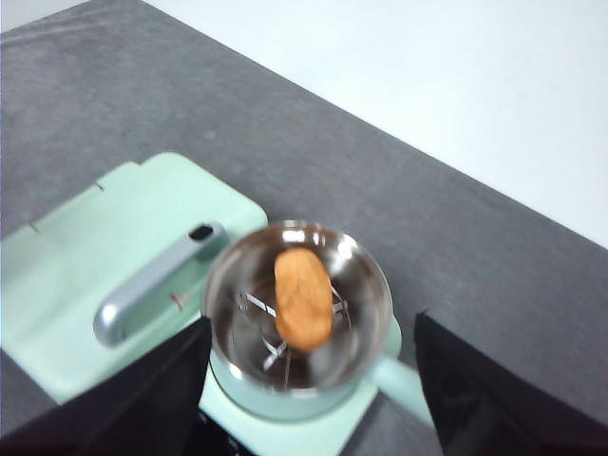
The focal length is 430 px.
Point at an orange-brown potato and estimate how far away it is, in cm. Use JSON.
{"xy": [302, 289], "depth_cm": 35.5}
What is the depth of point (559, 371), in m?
0.490
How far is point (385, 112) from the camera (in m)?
0.696
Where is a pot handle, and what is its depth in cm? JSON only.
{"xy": [395, 379], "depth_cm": 34.2}
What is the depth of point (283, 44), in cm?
73.0
